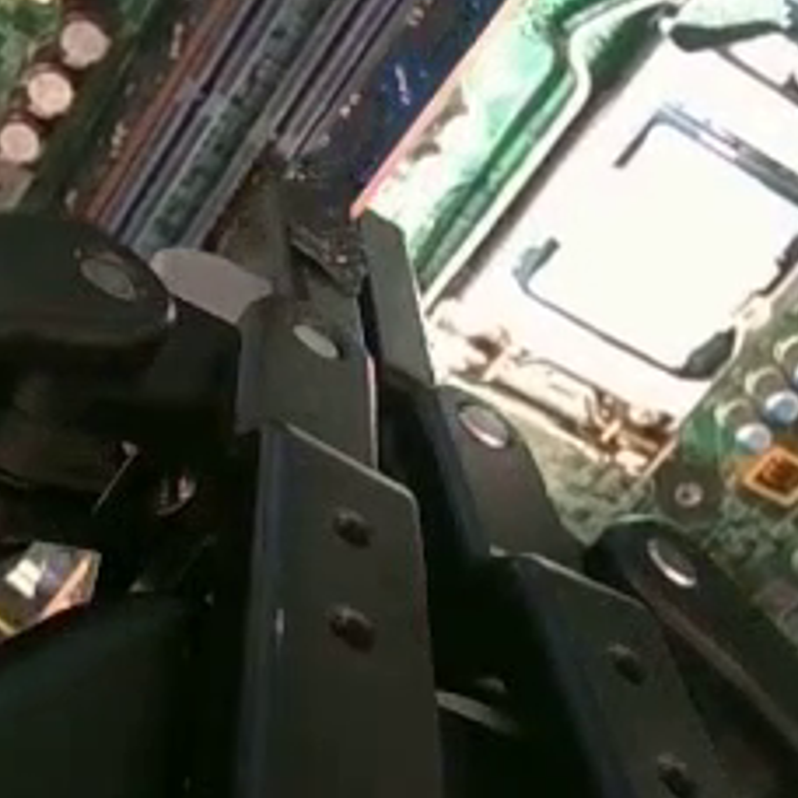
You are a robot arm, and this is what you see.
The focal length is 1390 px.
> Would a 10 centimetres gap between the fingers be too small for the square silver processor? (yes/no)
no
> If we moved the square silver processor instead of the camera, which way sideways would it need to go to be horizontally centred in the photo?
left
